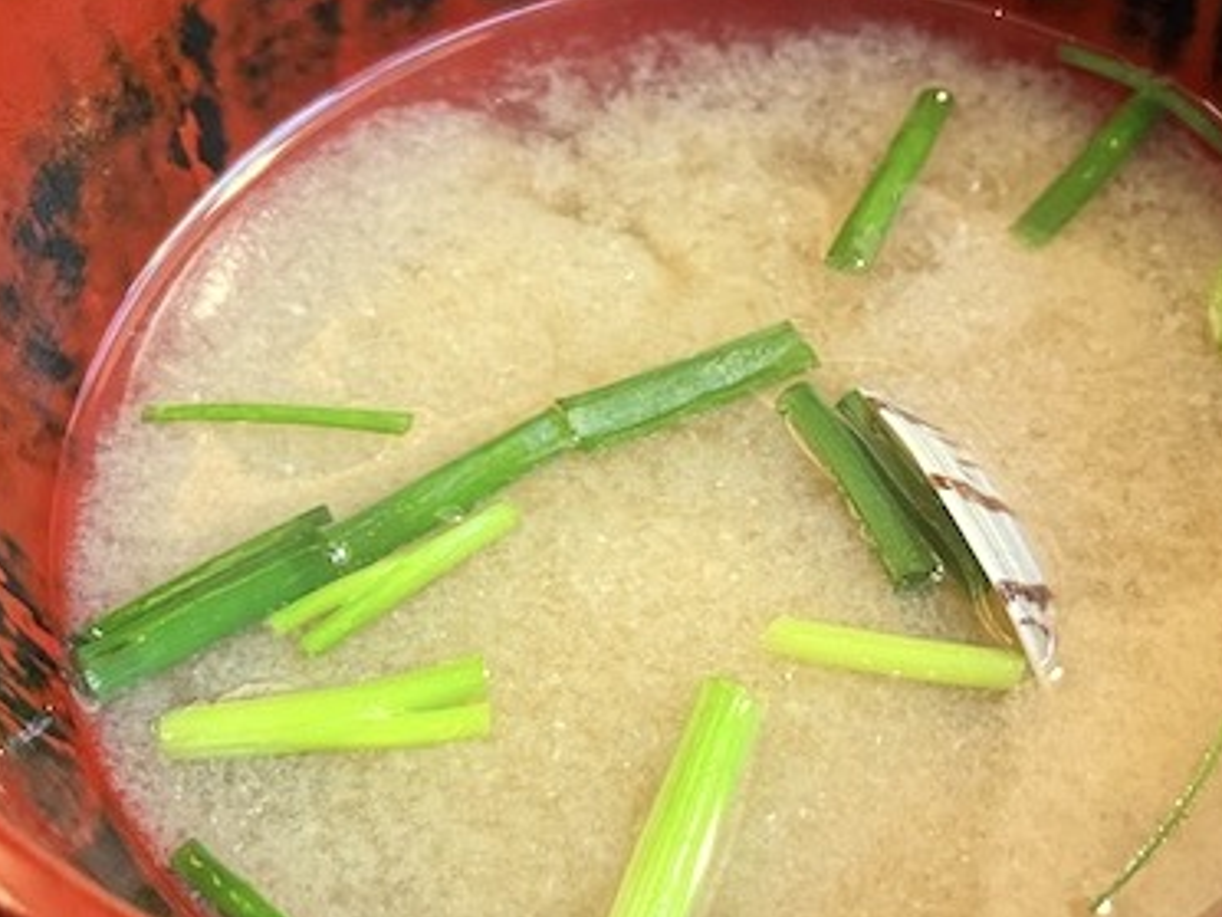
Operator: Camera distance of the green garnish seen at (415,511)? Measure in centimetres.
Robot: About 22.6 cm
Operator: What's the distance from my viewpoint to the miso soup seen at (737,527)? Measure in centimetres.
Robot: About 22.9 cm
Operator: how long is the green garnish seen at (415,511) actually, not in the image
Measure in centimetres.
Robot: About 5.6 cm
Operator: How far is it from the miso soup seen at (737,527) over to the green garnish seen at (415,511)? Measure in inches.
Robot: About 0.9 in
